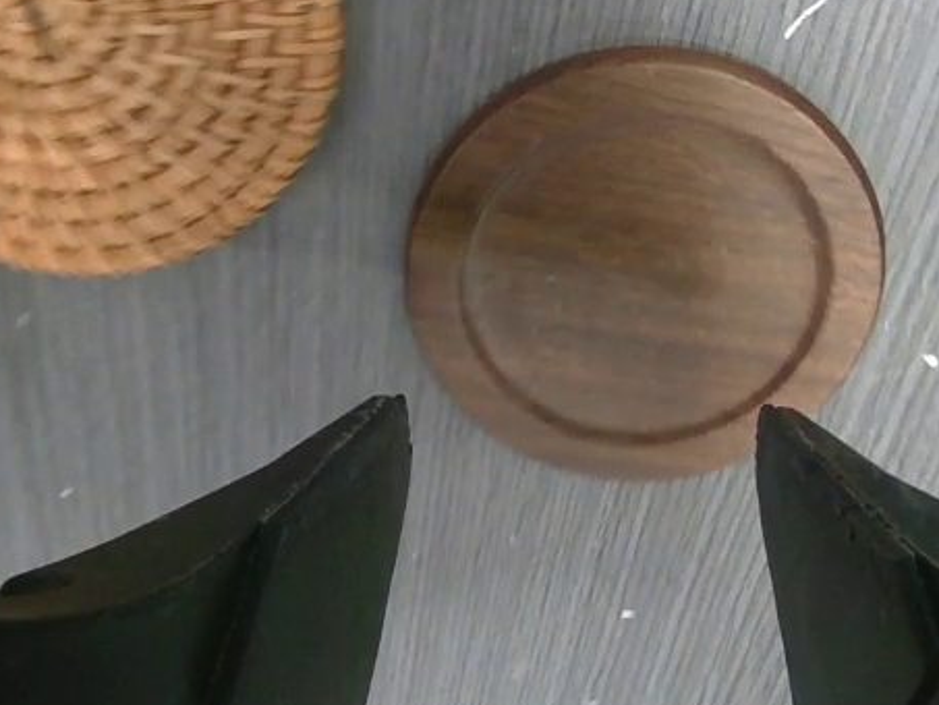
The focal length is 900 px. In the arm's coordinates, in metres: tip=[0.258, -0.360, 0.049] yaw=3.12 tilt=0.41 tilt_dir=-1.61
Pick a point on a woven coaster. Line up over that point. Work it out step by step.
Woven coaster: at (30, 25)
Where the gripper would land: (580, 338)
Gap right in the picture ~ -0.088 m
Gap up in the picture ~ 0.060 m
Picture right, in the arm's axes = (cos(yaw), sin(yaw)) = (cos(3.12), sin(3.12)) = (-1.000, 0.022)
Picture up, in the arm's axes = (-sin(yaw), cos(yaw)) = (-0.022, -1.000)
Move = gap right * picture right + gap up * picture up = -0.088 * (-1.000, 0.022) + 0.060 * (-0.022, -1.000) = (0.087, -0.062) m
New position = tip + move = (0.258, -0.360) + (0.087, -0.062) = (0.345, -0.422) m
Length of the move = sqrt(0.087**2 + (-0.062)**2) = 0.107 m
Lined up before the move (within 0.02 m)? 0.107 >= 0.02, so no
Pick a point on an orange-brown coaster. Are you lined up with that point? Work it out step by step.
Orange-brown coaster: at (647, 247)
Where the gripper would land: (580, 338)
Gap right in the picture ~ 0.013 m
Gap up in the picture ~ 0.019 m
Picture right, in the arm's axes = (cos(yaw), sin(yaw)) = (cos(3.12), sin(3.12)) = (-1.000, 0.022)
Picture up, in the arm's axes = (-sin(yaw), cos(yaw)) = (-0.022, -1.000)
Move = gap right * picture right + gap up * picture up = 0.013 * (-1.000, 0.022) + 0.019 * (-0.022, -1.000) = (-0.013, -0.019) m
New position = tip + move = (0.258, -0.360) + (-0.013, -0.019) = (0.245, -0.379) m
Length of the move = sqrt((-0.013)**2 + (-0.019)**2) = 0.023 m
Lined up (within 0.02 m)? 0.023 >= 0.02, so no
